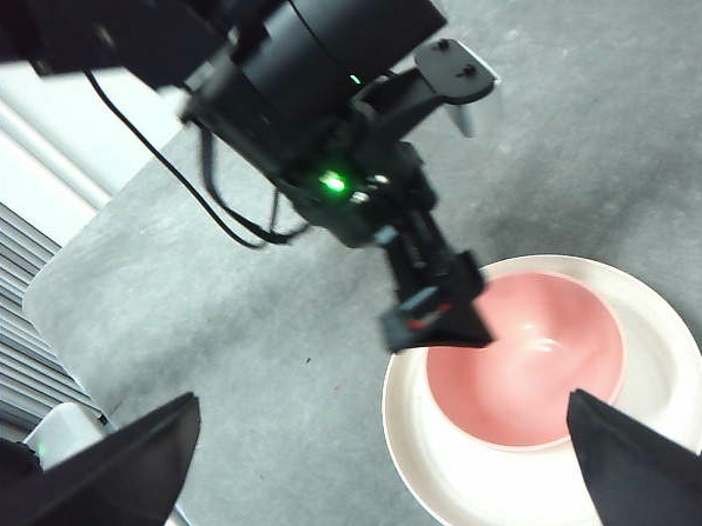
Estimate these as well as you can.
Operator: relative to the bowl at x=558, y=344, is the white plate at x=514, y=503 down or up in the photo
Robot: down
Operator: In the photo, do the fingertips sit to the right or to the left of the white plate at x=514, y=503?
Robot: left
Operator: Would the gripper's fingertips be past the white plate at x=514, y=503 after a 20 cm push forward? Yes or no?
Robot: yes
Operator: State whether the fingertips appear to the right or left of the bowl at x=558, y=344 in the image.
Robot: left
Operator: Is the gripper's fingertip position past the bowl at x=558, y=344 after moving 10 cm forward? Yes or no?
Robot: no
